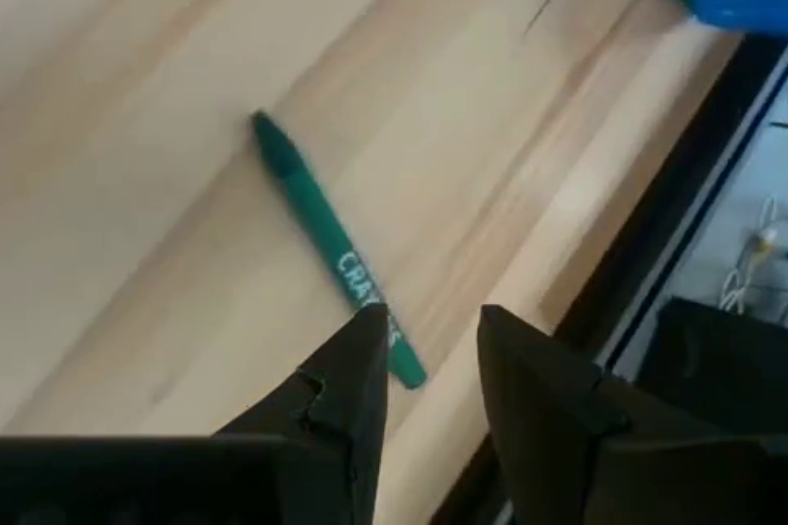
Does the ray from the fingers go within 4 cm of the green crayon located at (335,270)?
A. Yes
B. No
A
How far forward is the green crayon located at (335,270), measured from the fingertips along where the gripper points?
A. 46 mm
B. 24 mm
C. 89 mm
B
